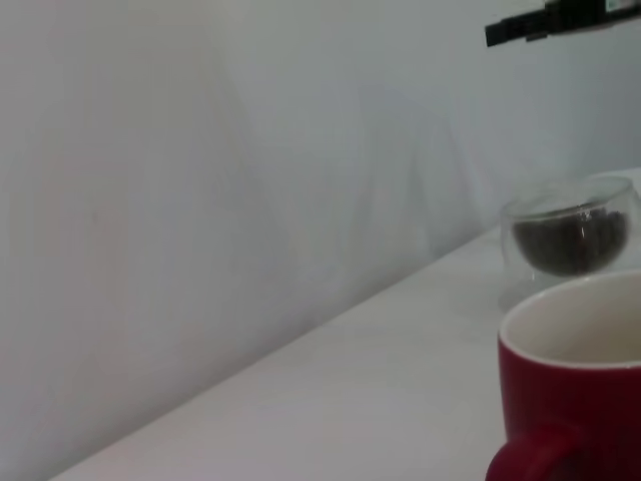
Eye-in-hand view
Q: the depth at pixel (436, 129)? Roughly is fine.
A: 73 centimetres
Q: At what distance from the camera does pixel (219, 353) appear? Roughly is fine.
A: 56 centimetres
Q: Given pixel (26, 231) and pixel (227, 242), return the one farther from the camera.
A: pixel (227, 242)
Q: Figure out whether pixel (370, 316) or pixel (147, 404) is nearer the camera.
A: pixel (147, 404)
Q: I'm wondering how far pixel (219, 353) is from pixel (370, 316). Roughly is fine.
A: 16 centimetres
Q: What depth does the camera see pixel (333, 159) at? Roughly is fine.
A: 64 centimetres
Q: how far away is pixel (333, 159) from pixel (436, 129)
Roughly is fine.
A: 16 centimetres
